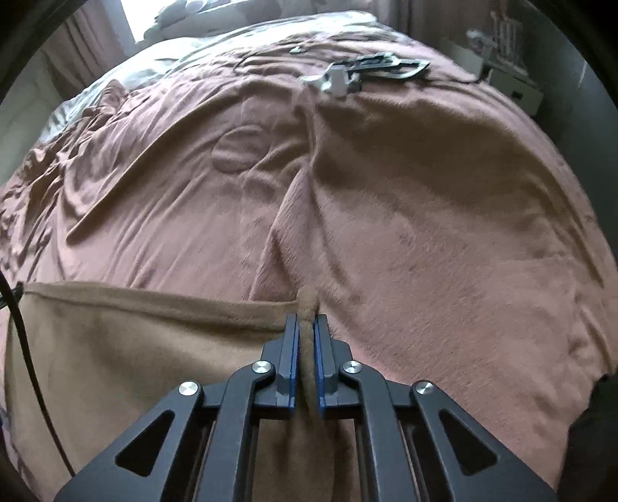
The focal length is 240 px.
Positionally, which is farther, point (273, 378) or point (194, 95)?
point (194, 95)

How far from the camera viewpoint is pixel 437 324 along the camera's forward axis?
0.378 ft

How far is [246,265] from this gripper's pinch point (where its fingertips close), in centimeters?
5.3

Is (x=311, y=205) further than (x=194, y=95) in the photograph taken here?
No

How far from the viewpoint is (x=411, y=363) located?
0.357 ft

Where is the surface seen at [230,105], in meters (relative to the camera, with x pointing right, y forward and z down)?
(-0.076, 0.207, -0.162)

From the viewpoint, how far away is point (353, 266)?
136 millimetres

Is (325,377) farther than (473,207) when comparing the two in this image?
No

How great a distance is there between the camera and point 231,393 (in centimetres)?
6.3

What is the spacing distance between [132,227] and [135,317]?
0.269 feet

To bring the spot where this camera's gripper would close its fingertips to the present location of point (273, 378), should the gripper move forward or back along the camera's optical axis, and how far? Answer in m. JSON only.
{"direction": "back", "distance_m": 0.054}

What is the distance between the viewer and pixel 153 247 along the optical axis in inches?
6.33

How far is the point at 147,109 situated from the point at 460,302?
16.17 inches

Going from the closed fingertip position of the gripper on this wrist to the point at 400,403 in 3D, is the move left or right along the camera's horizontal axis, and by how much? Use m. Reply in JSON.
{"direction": "right", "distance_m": 0.028}

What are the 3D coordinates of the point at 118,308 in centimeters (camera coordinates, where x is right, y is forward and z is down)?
(-13.7, 14.1, 3.3)

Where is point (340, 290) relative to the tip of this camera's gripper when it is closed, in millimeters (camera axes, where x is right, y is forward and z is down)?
(18, 2, -22)

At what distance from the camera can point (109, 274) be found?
158mm

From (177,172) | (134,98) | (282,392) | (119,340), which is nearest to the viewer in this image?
(282,392)

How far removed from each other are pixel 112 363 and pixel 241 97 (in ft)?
0.877

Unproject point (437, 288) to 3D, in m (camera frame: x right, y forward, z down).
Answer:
(0.074, 0.124, 0.014)

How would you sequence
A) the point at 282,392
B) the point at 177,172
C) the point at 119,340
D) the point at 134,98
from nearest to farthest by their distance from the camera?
the point at 282,392 → the point at 119,340 → the point at 177,172 → the point at 134,98

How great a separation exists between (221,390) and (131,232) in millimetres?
172

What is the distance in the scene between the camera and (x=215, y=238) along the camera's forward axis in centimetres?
15.8

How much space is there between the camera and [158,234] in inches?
6.49

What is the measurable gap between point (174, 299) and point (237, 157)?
0.122m

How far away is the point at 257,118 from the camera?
0.644ft

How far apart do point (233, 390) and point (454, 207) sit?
16.6 cm
